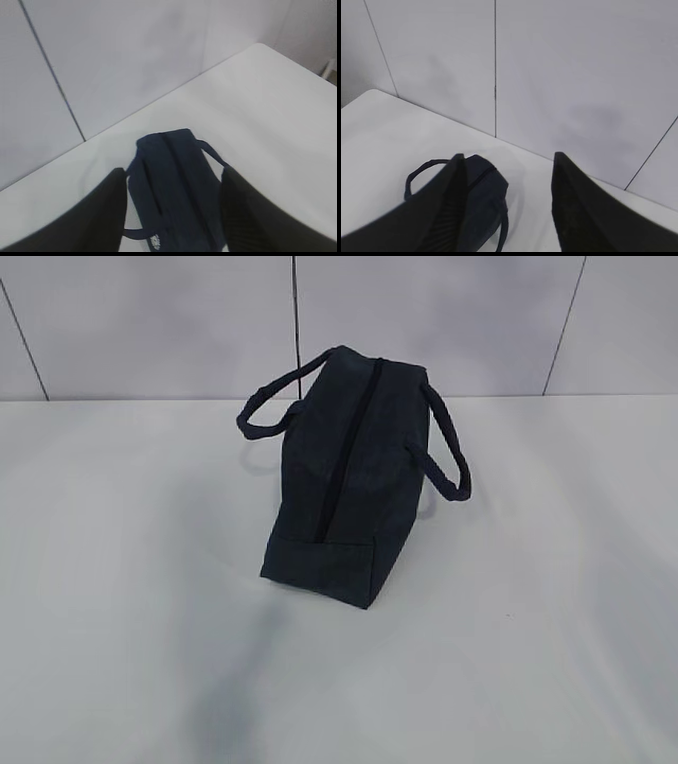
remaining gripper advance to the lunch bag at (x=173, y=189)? 21.9 centimetres
